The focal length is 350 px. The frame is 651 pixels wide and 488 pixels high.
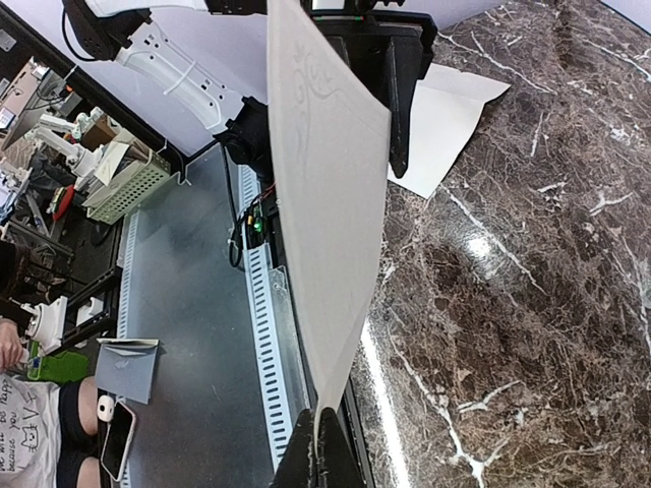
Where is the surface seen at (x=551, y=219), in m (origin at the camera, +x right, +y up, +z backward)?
(0.277, 0.030, -0.345)

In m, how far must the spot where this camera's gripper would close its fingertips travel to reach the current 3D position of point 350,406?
0.312

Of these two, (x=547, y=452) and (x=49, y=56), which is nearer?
(x=547, y=452)

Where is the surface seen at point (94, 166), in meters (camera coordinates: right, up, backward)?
(-0.822, 0.291, -1.092)

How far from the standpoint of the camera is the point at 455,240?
0.399 metres

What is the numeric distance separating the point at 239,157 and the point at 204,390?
36.5 cm

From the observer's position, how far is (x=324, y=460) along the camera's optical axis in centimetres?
6.8

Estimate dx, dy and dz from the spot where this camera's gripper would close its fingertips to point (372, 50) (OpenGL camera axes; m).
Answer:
(0.033, 0.168, -0.090)

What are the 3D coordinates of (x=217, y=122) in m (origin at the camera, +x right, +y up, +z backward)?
(-0.141, 0.174, -0.463)

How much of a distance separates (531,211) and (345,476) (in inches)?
15.81

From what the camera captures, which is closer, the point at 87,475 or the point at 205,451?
the point at 205,451

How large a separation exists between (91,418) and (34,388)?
252 mm

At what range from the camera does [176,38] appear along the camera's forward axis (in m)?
0.554

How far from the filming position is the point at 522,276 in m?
0.340

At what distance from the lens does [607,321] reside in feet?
0.882

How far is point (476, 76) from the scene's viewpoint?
0.483 meters

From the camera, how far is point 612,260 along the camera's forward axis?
11.33 inches

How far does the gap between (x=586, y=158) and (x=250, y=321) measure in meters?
0.516

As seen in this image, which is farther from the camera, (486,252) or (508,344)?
(486,252)

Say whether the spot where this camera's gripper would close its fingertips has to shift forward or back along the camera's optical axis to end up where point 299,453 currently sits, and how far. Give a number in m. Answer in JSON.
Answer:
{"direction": "back", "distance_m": 0.025}

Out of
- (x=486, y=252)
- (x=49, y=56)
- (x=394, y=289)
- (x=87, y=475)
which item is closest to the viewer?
(x=486, y=252)

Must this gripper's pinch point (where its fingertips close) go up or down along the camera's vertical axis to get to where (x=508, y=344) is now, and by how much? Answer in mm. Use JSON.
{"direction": "down", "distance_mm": 52}

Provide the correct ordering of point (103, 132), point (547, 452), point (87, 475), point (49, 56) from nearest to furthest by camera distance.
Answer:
point (547, 452) < point (49, 56) < point (87, 475) < point (103, 132)

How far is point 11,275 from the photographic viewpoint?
5.805 feet

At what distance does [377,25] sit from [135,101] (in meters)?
0.654

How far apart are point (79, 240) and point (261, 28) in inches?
127.66

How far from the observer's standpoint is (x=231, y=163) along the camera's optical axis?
0.695 m
